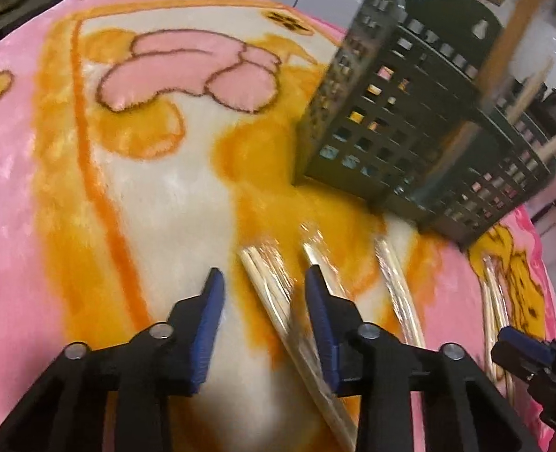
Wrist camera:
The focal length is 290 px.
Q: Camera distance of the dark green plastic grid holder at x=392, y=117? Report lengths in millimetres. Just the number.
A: 133
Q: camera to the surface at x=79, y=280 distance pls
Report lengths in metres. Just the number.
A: 0.093
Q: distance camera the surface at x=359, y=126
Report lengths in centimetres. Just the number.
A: 14.1
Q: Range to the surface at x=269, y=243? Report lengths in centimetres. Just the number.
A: 14.1
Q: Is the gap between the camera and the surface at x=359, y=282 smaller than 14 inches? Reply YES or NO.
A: YES
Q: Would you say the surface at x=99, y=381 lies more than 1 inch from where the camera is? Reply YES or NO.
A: YES
